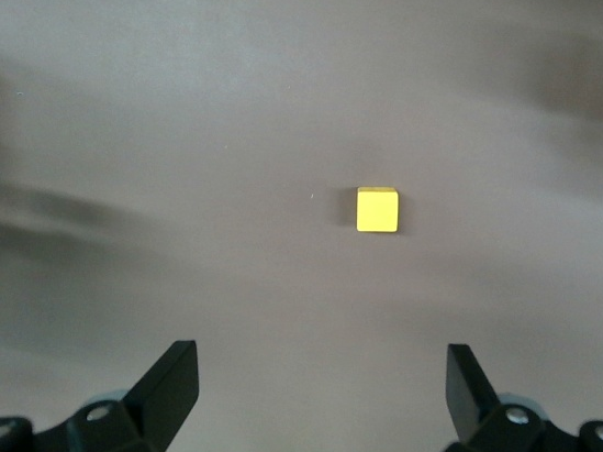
Report the depth value at the block.
51.9 cm.
up or down, end-effector frame, gripper line to the block, how far
0.6 cm up.
Say whether the arm needs to shift left or right to align with the block.
Right.
